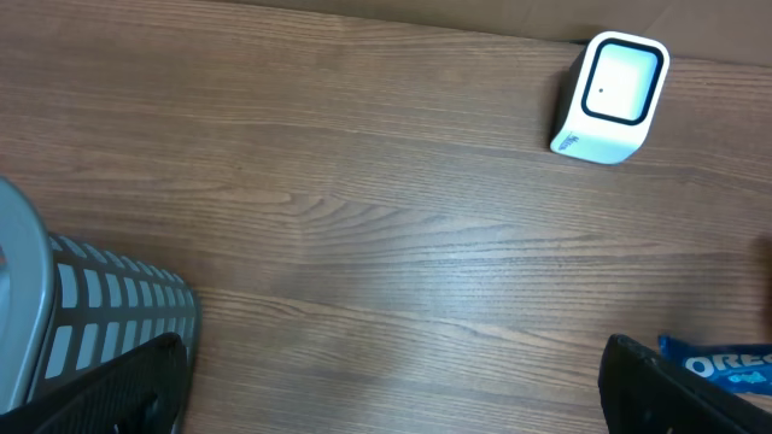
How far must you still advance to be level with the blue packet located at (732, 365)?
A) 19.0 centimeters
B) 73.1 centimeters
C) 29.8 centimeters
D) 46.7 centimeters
A) 19.0 centimeters
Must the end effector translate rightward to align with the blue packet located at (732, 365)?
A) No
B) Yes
B) Yes
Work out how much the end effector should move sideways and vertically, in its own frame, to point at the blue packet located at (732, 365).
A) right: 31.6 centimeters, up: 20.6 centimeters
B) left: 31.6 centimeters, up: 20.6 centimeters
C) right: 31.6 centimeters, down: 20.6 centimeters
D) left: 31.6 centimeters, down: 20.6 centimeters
C) right: 31.6 centimeters, down: 20.6 centimeters
